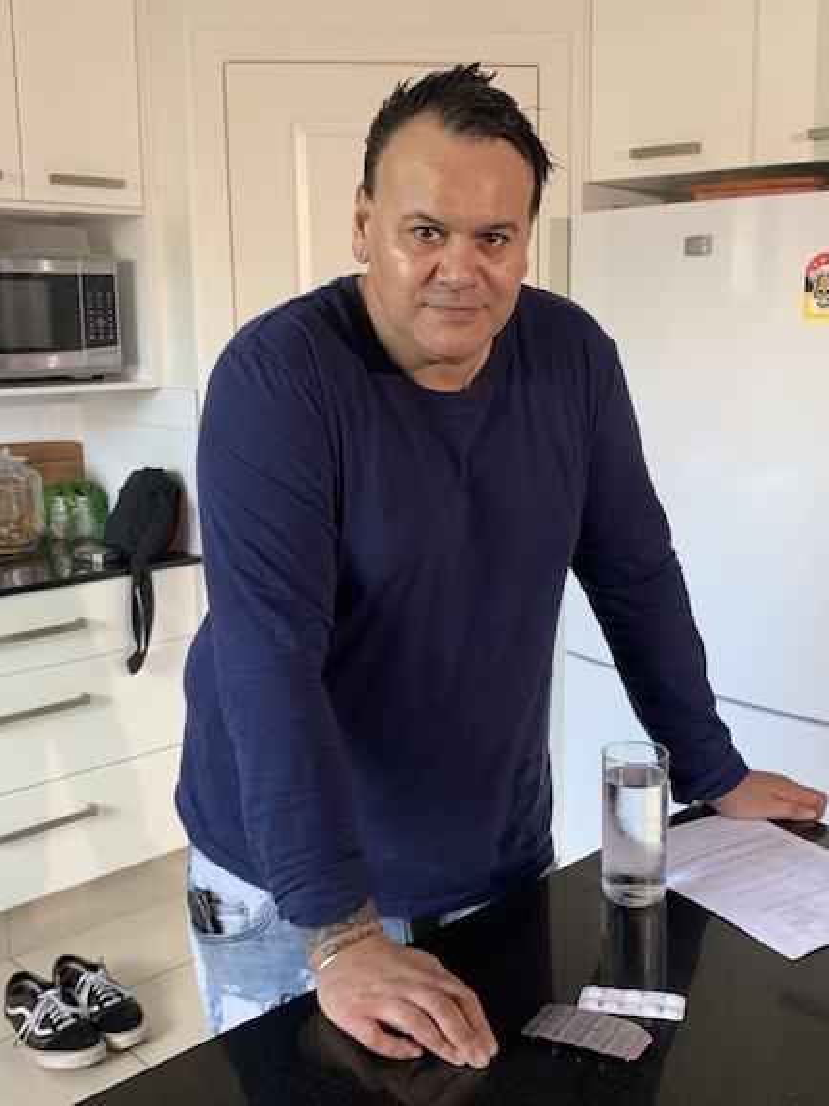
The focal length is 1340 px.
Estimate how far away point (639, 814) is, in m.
1.201
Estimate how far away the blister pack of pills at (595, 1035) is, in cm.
99.9
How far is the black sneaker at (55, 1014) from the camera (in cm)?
253.7
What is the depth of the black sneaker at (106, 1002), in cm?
261.5
